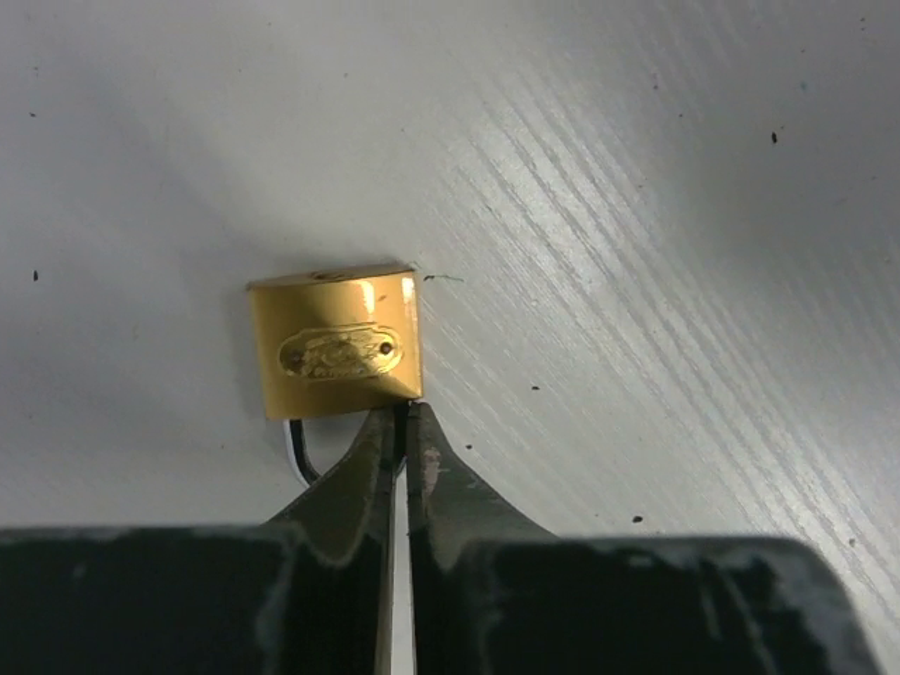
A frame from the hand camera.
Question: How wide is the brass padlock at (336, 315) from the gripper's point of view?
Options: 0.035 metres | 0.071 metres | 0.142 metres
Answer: 0.035 metres

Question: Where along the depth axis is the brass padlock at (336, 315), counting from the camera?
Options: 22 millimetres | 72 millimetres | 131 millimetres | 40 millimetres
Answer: 131 millimetres

